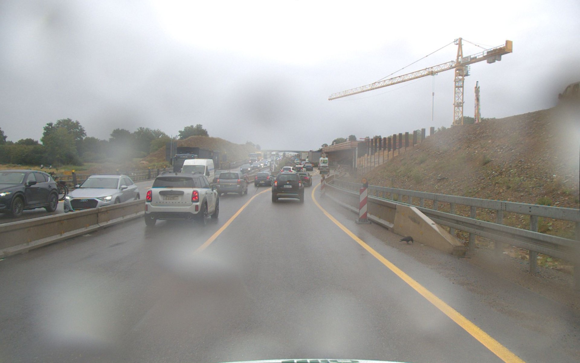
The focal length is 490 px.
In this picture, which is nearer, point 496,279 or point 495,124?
point 496,279

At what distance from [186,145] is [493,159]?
17087 mm

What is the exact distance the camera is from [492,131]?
30.6m

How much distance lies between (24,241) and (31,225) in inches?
14.8

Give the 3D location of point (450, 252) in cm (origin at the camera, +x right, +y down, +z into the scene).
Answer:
(334, 151, 1047)

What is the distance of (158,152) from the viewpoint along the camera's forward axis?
45.6ft

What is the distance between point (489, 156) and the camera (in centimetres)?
2560

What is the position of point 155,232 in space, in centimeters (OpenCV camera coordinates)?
(-393, 144, 1373)

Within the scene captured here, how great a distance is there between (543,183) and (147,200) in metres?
13.8

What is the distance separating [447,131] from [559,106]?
542 inches

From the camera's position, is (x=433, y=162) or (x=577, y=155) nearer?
(x=577, y=155)

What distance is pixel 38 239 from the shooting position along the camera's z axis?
10072 mm

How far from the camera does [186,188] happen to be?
14.1 metres

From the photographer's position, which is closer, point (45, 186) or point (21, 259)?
point (21, 259)

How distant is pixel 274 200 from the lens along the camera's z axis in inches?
1041

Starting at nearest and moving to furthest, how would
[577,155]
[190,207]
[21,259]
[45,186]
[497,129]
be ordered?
[21,259]
[190,207]
[45,186]
[577,155]
[497,129]

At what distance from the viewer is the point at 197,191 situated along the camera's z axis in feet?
45.8

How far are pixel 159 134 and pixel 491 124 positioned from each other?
25616 mm

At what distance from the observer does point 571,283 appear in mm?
7761

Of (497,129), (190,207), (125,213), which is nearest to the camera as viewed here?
(190,207)

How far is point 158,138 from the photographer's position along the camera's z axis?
13.9 m

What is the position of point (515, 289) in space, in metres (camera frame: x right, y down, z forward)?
(3.17, 1.52, 7.02)

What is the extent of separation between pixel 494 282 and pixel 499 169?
16.3 meters
